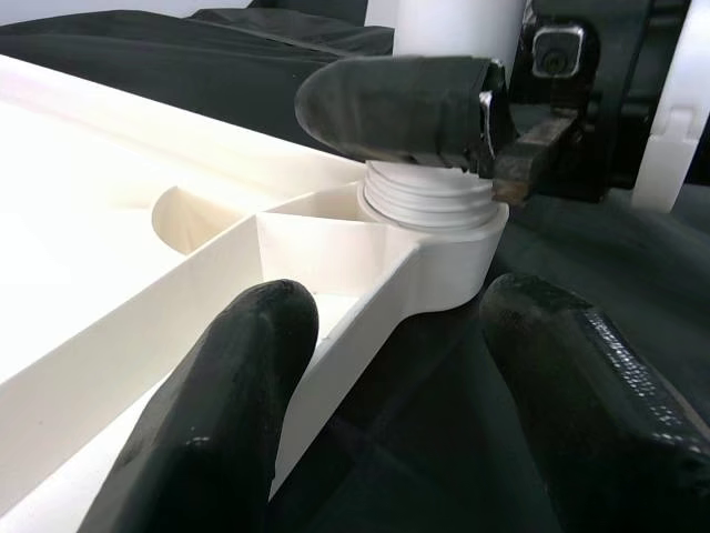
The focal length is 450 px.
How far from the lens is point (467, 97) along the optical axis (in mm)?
100

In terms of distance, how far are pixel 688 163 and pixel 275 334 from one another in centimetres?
10.0

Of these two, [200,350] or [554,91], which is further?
[554,91]

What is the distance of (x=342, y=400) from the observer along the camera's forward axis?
132 millimetres

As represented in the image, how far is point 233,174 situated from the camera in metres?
0.199

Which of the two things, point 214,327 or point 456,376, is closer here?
point 214,327

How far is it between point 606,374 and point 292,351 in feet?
0.174

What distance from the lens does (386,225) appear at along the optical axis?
0.505ft

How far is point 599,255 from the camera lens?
0.650 feet

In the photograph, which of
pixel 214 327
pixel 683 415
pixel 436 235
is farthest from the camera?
pixel 436 235

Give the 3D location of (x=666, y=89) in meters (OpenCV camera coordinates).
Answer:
(0.067, -0.038, 0.098)

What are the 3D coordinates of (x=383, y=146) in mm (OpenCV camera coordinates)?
(6, -32, 123)

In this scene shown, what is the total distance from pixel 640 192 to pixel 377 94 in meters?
0.071

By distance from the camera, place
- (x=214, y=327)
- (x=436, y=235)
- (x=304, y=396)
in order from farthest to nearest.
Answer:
(x=436, y=235) > (x=304, y=396) > (x=214, y=327)

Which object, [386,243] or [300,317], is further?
[386,243]

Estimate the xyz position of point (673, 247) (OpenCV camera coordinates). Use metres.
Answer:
(0.143, -0.008, 0.204)

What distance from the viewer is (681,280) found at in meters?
0.185

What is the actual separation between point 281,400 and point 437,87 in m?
0.076

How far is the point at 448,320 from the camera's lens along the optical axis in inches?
6.21

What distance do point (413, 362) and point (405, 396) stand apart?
0.014m

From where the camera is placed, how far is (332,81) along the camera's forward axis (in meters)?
0.124

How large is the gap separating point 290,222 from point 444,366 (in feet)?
0.247

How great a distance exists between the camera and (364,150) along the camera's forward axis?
0.131 metres
